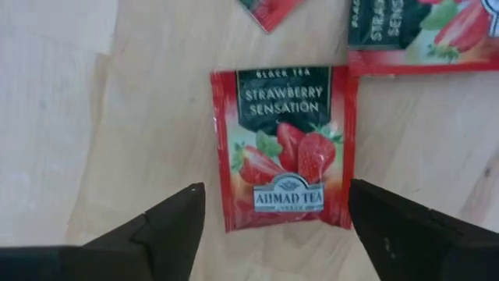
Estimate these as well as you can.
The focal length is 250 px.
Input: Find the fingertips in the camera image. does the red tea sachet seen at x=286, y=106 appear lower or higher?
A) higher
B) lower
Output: A) higher
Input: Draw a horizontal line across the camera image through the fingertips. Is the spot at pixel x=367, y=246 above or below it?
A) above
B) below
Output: B) below
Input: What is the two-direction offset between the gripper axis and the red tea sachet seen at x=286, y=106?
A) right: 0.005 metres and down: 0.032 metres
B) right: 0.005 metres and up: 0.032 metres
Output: B) right: 0.005 metres and up: 0.032 metres
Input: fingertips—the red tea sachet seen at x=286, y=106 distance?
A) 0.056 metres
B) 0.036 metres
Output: B) 0.036 metres
